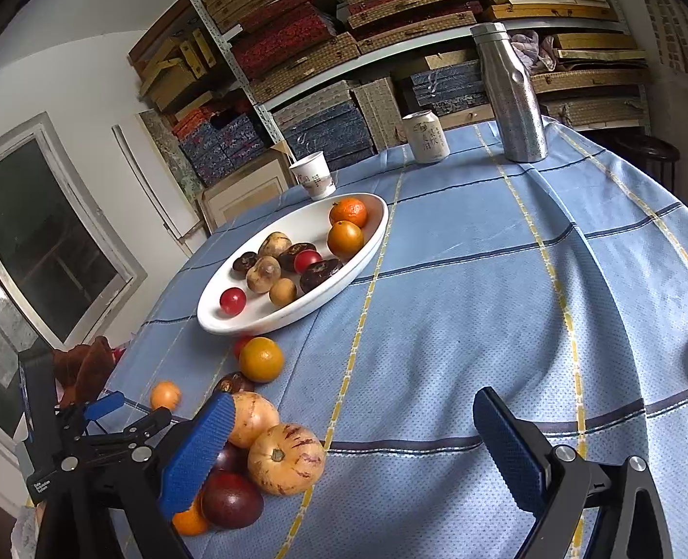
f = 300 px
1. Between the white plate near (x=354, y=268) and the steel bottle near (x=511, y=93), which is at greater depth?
The steel bottle is further.
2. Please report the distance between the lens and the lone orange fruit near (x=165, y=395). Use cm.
Roughly 25.1 cm from the viewpoint.
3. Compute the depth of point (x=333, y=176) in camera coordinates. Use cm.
64.8 cm from the camera.
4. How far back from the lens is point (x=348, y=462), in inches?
It's about 6.0 in away.
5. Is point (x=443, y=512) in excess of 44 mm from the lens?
Yep.
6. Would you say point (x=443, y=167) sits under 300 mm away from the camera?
Nope.
